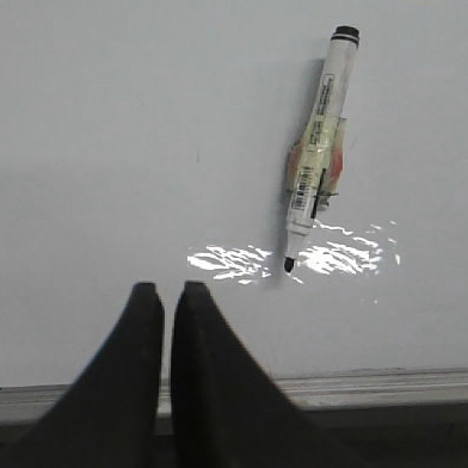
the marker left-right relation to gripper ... Right
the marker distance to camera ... 0.313 m
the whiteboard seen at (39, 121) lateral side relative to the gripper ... Left
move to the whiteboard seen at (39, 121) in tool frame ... 0.070 m left; 0.027 m down; 0.226 m forward
